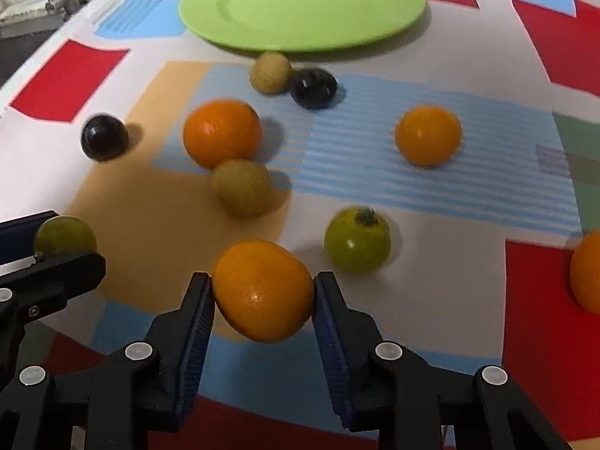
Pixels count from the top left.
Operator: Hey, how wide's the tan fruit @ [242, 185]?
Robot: 2.5 centimetres
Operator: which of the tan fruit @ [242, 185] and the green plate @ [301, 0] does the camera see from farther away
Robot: the green plate
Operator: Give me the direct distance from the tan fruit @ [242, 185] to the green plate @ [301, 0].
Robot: 21.6 centimetres
